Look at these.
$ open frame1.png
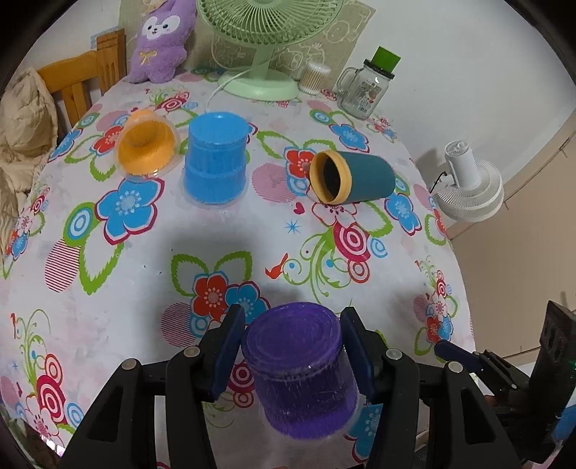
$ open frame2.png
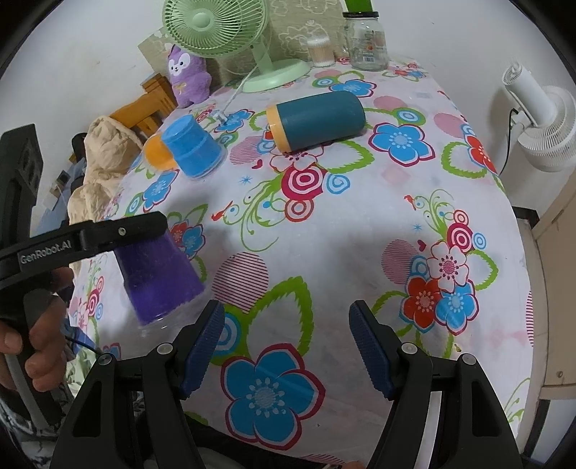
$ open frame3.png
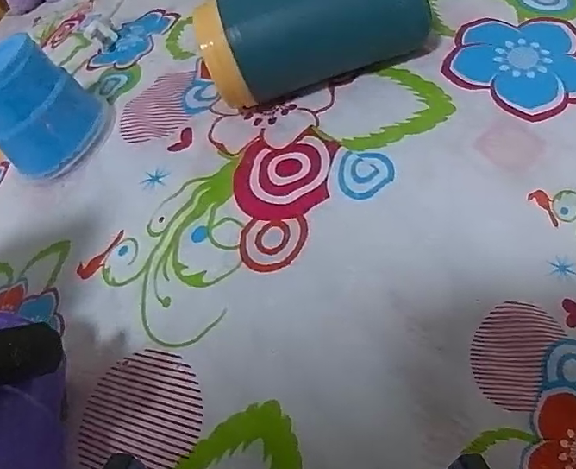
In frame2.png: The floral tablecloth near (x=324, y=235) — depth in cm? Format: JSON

{"result_cm": 19.4}

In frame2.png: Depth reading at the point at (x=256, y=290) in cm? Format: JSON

{"result_cm": 19.0}

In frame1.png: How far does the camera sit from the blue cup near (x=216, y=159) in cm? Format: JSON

{"result_cm": 16.7}

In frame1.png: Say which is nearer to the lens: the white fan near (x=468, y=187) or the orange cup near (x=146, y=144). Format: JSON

{"result": "orange cup"}

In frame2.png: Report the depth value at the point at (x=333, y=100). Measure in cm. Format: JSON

{"result_cm": 20.7}

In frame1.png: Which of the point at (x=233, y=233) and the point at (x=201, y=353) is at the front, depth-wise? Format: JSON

{"result": "point at (x=201, y=353)"}

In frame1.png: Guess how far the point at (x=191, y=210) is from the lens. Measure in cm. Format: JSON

{"result_cm": 21.0}

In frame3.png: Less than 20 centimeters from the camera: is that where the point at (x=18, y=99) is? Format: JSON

{"result": false}

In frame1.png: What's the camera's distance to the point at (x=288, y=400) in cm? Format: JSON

{"result_cm": 9.5}

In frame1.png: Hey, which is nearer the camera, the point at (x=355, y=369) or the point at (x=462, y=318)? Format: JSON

{"result": "point at (x=355, y=369)"}

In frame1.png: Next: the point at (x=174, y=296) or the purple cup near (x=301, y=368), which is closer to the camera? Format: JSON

{"result": "purple cup near (x=301, y=368)"}

